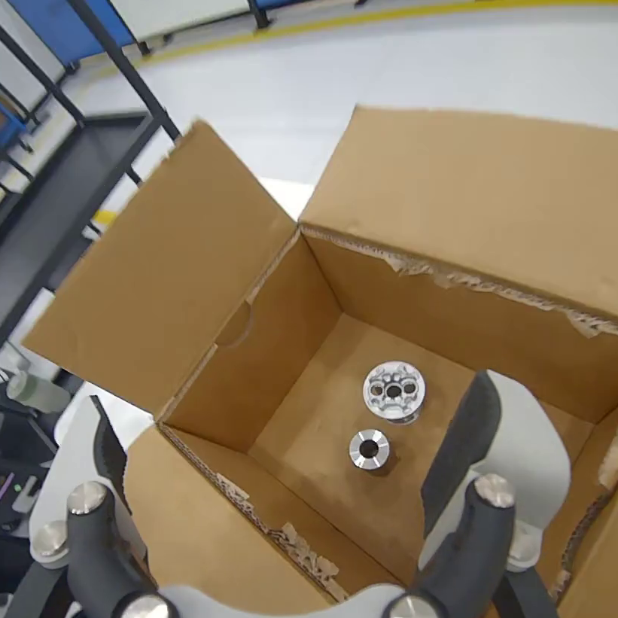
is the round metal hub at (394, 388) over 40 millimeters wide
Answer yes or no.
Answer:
yes
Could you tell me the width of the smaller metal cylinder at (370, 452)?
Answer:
38 millimeters
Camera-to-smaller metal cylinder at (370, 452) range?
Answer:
351 millimeters
